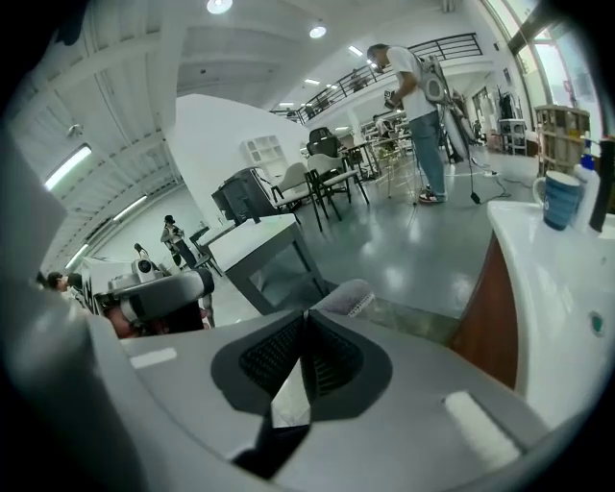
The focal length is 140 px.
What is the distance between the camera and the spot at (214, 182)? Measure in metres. About 2.387 metres
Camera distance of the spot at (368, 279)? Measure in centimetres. About 78.5 centimetres
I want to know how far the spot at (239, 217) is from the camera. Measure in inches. About 89.4 inches
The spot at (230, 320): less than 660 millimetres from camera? Nope
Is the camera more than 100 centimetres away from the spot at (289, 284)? Nope
